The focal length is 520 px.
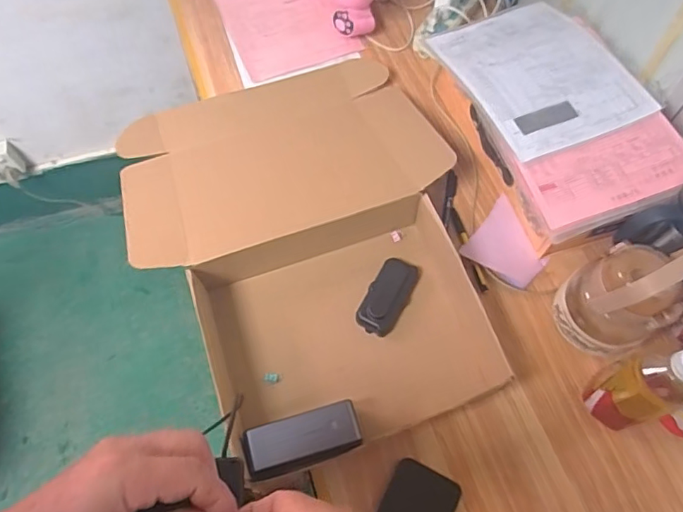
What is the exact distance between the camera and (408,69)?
0.896 m

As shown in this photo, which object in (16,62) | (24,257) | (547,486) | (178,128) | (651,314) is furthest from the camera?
(24,257)

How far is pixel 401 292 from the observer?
0.704 m

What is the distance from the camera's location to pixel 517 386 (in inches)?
26.18

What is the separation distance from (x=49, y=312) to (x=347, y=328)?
3.449 feet

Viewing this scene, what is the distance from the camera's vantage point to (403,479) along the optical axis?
871 mm

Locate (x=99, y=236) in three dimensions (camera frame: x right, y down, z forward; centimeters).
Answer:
(-68.9, -5.5, 149.3)

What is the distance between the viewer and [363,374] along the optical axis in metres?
0.679

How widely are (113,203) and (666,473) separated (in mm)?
1437

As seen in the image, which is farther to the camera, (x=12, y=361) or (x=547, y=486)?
(x=12, y=361)

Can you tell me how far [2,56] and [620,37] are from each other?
117.8 cm

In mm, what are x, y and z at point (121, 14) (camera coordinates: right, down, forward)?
(-460, -504, 1096)

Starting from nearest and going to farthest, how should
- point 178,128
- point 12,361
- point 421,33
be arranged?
point 178,128 → point 421,33 → point 12,361

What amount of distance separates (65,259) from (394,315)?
3.801 ft

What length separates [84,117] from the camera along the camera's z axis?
4.131 ft

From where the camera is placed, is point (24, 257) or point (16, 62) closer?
point (16, 62)

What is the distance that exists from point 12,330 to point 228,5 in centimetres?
100.4

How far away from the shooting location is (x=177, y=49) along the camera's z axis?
1.197 m

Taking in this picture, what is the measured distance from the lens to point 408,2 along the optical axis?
99.2 centimetres

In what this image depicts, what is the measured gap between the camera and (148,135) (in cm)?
81.4

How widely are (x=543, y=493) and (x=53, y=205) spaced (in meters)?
1.396

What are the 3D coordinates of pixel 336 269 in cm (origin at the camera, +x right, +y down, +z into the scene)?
(-0.6, 1.8, 73.3)
